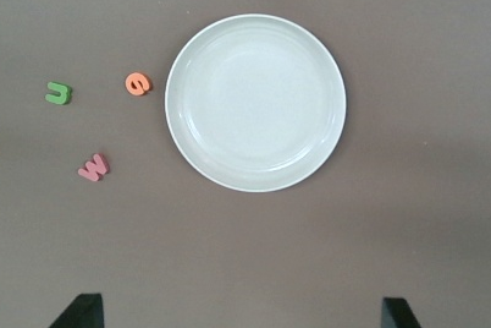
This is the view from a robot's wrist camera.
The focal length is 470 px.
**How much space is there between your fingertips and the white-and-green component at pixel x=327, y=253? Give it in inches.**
I can't tell, because I don't see any white-and-green component.

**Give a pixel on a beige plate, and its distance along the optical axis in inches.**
x=257, y=102, 21.2in

